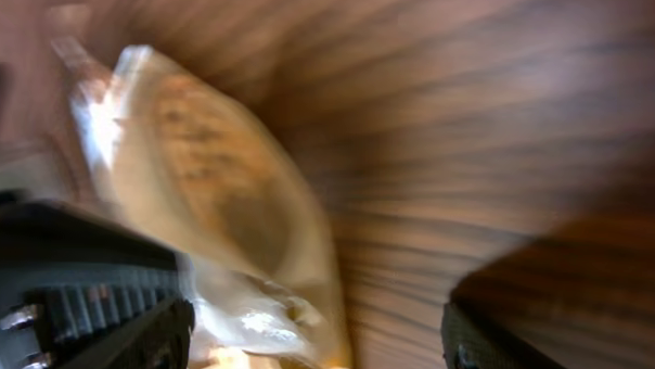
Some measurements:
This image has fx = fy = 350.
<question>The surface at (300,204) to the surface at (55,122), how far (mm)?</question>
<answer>The direct distance between the surface at (300,204) and the surface at (55,122) works out to 216 mm.</answer>
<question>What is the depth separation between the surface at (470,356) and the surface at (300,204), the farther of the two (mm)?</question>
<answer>The depth of the surface at (300,204) minus the depth of the surface at (470,356) comes out to 34 mm.</answer>
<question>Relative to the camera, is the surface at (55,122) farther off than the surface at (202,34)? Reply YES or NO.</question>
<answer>YES.</answer>
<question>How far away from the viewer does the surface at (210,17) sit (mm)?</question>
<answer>The distance from the camera to the surface at (210,17) comes out to 108 mm.</answer>
